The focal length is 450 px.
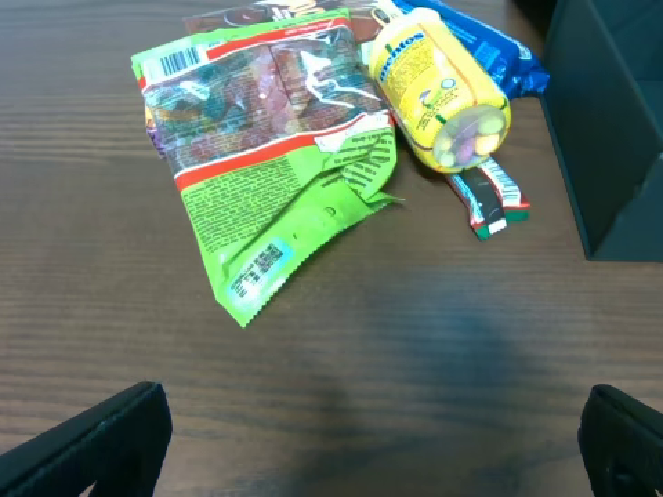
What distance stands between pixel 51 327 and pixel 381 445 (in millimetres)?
179

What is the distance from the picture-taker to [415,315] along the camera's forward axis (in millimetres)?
229

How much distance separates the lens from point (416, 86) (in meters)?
0.235

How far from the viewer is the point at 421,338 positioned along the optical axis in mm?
221

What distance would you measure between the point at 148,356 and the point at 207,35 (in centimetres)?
19.3

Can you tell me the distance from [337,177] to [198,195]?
0.076 meters

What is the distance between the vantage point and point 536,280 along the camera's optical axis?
234 millimetres

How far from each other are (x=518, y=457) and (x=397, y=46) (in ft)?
0.726

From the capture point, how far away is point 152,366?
22.6cm

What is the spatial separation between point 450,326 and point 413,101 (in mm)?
120

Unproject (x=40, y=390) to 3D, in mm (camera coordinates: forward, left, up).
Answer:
(223, 137, -67)

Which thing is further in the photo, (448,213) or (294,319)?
(448,213)

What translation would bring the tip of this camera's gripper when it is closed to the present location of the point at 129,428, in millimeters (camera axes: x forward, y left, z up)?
(-10, 44, 1)

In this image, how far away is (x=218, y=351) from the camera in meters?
0.227

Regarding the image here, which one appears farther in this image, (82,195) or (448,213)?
(82,195)

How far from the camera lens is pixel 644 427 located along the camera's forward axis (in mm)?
70

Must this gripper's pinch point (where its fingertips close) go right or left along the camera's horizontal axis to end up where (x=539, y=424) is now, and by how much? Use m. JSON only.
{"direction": "right", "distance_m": 0.085}

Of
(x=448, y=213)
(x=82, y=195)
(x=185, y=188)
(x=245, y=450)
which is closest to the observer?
(x=245, y=450)

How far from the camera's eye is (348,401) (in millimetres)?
206

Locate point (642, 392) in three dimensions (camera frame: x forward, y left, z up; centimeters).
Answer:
(19.5, -14.5, -6.7)

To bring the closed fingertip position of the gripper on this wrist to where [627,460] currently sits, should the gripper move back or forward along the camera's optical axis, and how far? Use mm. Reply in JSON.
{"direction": "back", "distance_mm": 21}

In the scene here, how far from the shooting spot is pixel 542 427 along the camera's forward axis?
7.50 inches

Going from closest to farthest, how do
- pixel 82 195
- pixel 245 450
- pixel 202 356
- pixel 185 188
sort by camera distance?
1. pixel 245 450
2. pixel 202 356
3. pixel 185 188
4. pixel 82 195

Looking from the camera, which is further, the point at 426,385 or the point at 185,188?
the point at 185,188

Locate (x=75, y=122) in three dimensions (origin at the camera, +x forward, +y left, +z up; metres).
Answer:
(0.349, 0.189, 0.094)

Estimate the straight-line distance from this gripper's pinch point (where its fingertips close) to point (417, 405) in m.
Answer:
0.118

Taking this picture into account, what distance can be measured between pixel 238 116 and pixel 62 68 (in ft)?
0.762
